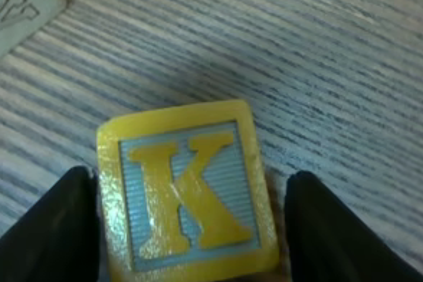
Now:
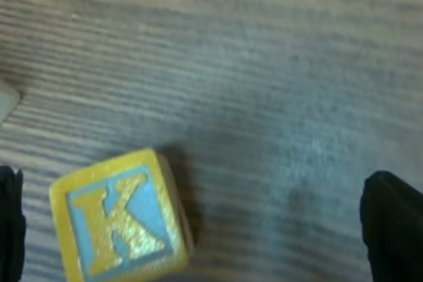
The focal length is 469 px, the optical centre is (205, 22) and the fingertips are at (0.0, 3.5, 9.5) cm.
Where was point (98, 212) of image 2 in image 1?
[163, 174]
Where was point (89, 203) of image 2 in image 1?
[152, 160]
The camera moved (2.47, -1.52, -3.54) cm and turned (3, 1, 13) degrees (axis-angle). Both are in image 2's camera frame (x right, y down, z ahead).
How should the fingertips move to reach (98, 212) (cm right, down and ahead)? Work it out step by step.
Match in image 1: (163, 174)
Lens distortion: small
Without the rotation = (163, 174) rotated by (-3, -1, -13) degrees = (193, 208)
Parallax in x = 193 - 98 = 95 px
Pixels from centre = 193 - 205 = -12 px
Depth = (focal length * move right - pixels from centre * move ahead) / parallax = (469 * 2.47 - (-12) * (-3.54)) / 95 = (1158.43 - 42.48) / 95 = 1115.95 / 95 = 11.7 cm
Right of the camera = (x - centre x) * depth / focal length = (98 - 205) * 11.7 / 469 = -2.7 cm
Down from the camera = (y - centre y) * depth / focal length = (212 - 22) * 11.7 / 469 = 4.7 cm
From the fingertips = (right, down, depth) - fingertips = (-2.7, 4.7, 11.7) - (0.0, 3.5, 9.5) = (-2.7, 1.2, 2.2) cm
Would the fingertips close on that exact spot? no
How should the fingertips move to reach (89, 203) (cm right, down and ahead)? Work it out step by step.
Match in image 1: (152, 160)
Lens distortion: small
Without the rotation = (152, 160) rotated by (-3, -1, -13) degrees = (179, 197)
Parallax in x = 179 - 89 = 90 px
Pixels from centre = 179 - 205 = -26 px
Depth = (focal length * move right - pixels from centre * move ahead) / parallax = (469 * 2.47 - (-26) * (-3.54)) / 90 = (1158.43 - 92.04) / 90 = 1066.39 / 90 = 11.8 cm
Right of the camera = (x - centre x) * depth / focal length = (89 - 205) * 11.8 / 469 = -2.9 cm
Down from the camera = (y - centre y) * depth / focal length = (203 - 22) * 11.8 / 469 = 4.6 cm
From the fingertips = (right, down, depth) - fingertips = (-2.9, 4.6, 11.8) - (0.0, 3.5, 9.5) = (-2.9, 1.1, 2.3) cm
Would the fingertips close on that exact spot? no
